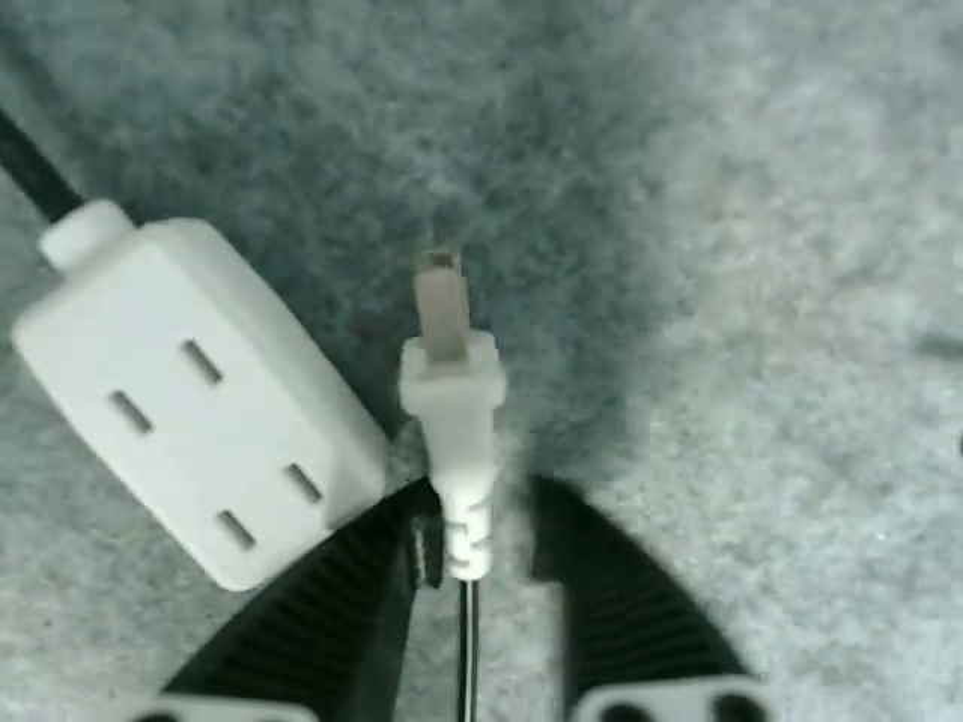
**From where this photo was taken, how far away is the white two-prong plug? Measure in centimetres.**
9

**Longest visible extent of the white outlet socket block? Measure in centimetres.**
6

